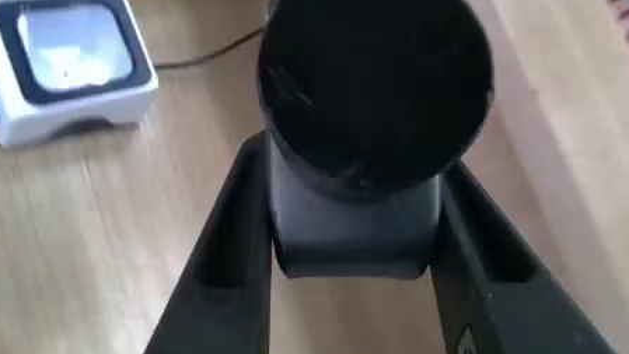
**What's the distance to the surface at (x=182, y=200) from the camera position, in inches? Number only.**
15.6

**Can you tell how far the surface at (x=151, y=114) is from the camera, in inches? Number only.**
15.9

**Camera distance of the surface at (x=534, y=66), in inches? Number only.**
10.8

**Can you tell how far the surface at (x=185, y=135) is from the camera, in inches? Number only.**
16.4

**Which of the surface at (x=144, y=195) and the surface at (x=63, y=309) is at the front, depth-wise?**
surface at (x=63, y=309)

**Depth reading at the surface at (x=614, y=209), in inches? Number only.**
10.9

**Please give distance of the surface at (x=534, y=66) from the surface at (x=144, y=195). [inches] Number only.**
11.9

